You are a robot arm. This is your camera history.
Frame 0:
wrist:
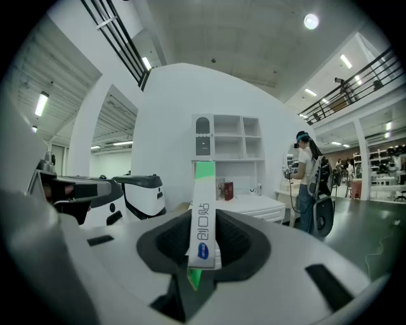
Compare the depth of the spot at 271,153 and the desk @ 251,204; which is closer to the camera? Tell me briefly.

The desk @ 251,204, by the look of it.

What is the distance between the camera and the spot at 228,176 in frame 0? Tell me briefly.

About 144 cm from the camera.

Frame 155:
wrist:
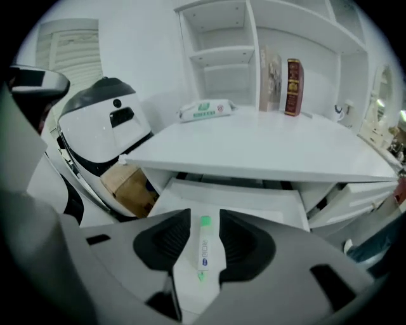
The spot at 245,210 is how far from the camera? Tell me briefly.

Close to 24 cm.

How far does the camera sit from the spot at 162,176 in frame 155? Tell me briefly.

About 25 cm from the camera.

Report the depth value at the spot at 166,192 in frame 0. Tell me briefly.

143 cm, roughly.

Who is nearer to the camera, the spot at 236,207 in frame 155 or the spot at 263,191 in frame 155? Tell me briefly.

The spot at 263,191 in frame 155.

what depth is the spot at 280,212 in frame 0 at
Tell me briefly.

Estimated at 77 cm.

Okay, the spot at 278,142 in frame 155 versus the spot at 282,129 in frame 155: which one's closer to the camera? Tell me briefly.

The spot at 278,142 in frame 155, by the look of it.

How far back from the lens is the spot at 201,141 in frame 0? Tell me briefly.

Its depth is about 122 cm.

